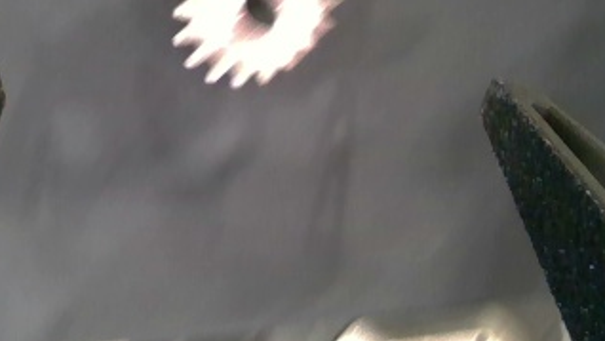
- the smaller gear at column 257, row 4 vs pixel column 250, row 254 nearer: the smaller gear at column 257, row 4
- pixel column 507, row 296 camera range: 12.4 inches
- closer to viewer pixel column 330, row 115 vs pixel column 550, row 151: pixel column 550, row 151
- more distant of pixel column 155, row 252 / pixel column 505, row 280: pixel column 505, row 280
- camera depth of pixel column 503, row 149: 5.0 inches
